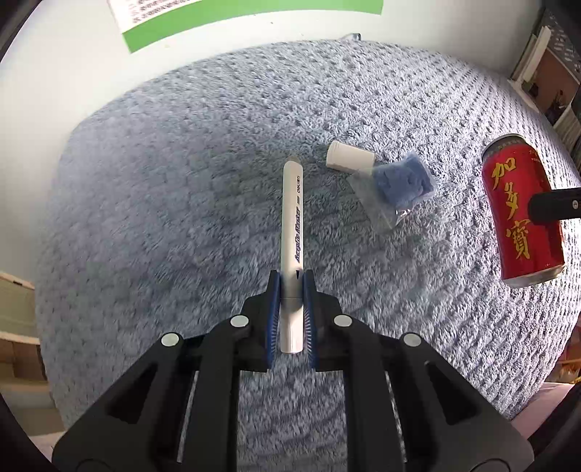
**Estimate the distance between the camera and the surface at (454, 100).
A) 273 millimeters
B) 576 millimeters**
A

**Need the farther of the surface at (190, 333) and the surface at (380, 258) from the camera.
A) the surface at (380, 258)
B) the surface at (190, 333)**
A

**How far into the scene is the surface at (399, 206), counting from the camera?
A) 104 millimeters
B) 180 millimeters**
B

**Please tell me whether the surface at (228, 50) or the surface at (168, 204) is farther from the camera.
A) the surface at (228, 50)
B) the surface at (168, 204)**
A

